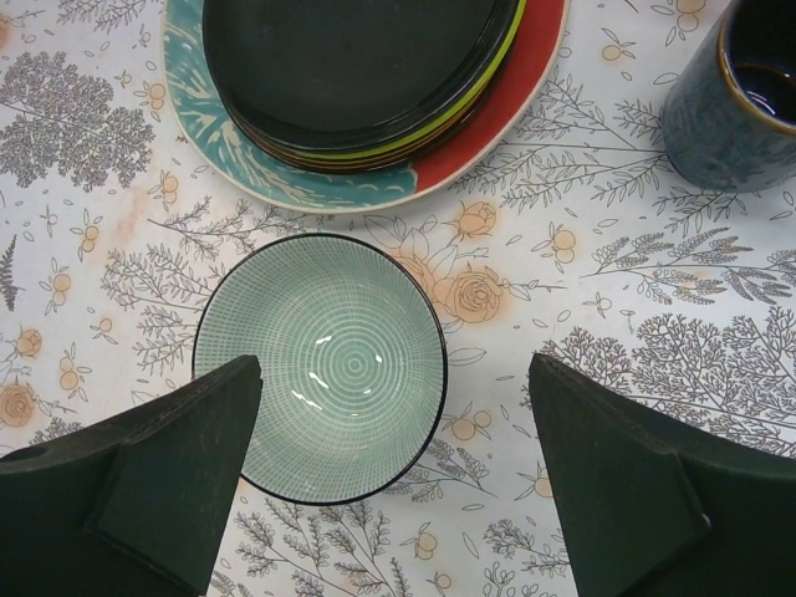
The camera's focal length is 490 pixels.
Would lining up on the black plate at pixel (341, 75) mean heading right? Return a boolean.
false

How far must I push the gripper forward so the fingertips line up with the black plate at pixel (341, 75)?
roughly 137 mm

